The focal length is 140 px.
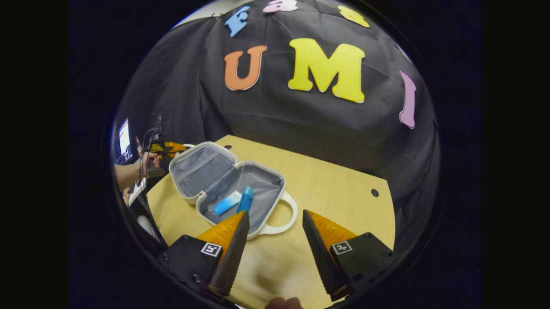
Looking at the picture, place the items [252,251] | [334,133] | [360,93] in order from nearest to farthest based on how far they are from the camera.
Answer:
[252,251] < [360,93] < [334,133]

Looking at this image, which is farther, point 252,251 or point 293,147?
point 293,147

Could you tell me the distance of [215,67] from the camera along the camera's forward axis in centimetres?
50.2

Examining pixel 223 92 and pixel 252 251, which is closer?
pixel 252 251

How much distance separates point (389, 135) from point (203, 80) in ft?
3.25

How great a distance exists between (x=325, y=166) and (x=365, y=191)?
22.3cm

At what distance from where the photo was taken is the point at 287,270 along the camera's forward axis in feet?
0.82

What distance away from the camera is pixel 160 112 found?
617mm

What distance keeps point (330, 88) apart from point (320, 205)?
533 mm

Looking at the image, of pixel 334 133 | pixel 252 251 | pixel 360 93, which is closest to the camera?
pixel 252 251

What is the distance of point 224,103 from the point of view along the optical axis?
2.074 feet

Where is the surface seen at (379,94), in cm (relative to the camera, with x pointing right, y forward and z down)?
(45.9, 38.6, -35.1)

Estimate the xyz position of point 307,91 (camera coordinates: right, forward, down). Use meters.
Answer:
(0.157, 0.525, -0.379)

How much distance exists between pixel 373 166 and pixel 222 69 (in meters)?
0.97

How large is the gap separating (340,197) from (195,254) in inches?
19.55

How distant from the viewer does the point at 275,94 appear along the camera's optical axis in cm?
59.0

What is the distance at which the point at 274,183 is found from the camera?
464 millimetres

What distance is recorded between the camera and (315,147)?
68.0cm

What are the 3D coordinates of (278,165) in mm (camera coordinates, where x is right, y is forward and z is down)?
(32, 601, -10)

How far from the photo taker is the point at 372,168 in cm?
61.6

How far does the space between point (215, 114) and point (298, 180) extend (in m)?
0.58

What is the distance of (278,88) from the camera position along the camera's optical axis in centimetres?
56.3
